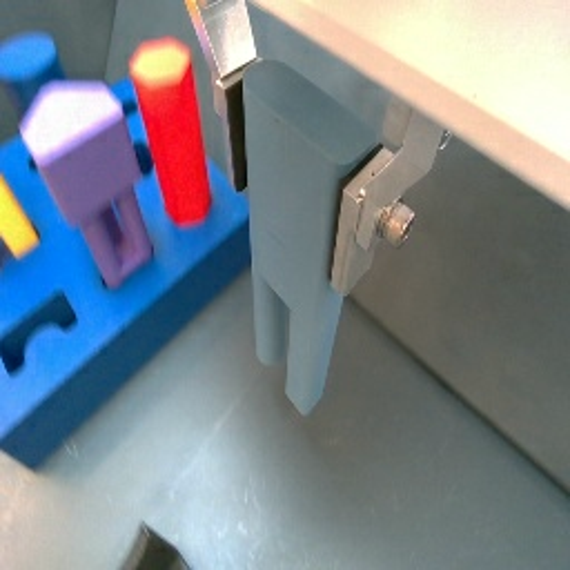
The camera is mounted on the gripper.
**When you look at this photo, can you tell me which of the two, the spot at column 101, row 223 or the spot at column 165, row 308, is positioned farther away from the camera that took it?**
spot at column 165, row 308

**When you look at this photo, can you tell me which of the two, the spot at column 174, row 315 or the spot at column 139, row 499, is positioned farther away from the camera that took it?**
spot at column 174, row 315

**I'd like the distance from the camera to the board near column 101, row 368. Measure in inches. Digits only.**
10.3

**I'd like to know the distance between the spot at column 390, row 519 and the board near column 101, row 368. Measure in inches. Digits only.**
9.0

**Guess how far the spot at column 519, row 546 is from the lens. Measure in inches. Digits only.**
9.5

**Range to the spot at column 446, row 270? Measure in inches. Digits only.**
11.1

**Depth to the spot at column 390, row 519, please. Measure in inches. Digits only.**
9.8

